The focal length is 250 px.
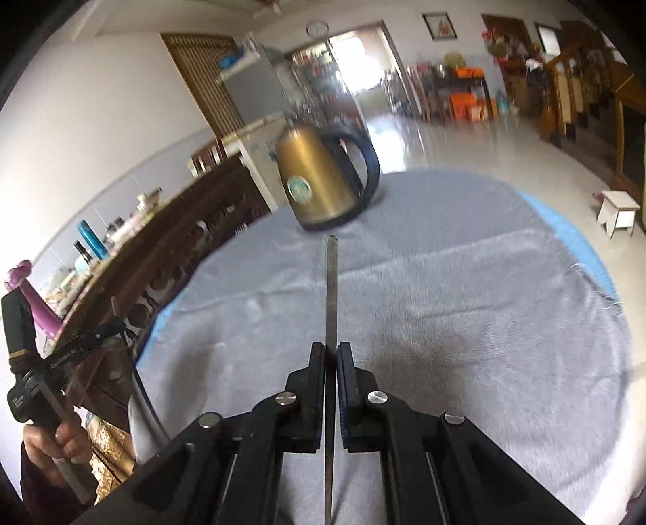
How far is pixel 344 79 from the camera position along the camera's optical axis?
123.33 inches

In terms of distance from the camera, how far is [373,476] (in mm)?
166

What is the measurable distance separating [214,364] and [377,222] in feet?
1.196

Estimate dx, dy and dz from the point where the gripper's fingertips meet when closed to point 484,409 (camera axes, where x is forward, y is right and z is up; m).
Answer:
(0.037, 0.137, -0.074)

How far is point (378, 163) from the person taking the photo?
399 mm

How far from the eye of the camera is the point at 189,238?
624 mm

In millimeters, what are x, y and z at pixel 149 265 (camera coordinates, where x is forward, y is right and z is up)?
(496, -442, 46)

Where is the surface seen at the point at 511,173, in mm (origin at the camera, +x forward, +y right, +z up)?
(1394, 1431, 870)

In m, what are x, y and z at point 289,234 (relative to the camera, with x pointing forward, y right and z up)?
(0.529, -0.084, 0.110)

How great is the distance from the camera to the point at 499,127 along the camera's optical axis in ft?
7.099

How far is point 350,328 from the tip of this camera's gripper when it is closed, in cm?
16.6

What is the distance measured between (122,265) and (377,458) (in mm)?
604

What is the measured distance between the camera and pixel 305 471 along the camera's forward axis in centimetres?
18.8

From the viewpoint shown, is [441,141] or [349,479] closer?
[349,479]

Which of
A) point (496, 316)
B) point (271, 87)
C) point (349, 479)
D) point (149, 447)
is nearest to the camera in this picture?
point (349, 479)

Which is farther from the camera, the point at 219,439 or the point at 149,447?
the point at 149,447

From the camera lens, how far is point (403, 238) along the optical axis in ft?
1.219

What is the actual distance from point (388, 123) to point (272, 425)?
4.602 metres

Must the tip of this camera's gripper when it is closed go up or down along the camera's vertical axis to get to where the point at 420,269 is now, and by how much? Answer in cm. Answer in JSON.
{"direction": "up", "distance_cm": 5.6}

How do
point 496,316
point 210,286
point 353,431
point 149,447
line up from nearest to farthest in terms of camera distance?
point 353,431 < point 496,316 < point 149,447 < point 210,286

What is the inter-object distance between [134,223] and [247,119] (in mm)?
2427

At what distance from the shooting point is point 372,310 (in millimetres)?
298

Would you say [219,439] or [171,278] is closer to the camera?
[219,439]

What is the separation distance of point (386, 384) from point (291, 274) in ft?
0.829

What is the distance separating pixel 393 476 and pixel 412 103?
4712 millimetres

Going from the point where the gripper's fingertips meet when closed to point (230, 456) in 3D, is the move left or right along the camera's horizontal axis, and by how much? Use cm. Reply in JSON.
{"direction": "left", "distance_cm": 3.3}

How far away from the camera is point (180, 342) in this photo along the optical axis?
41.1 centimetres
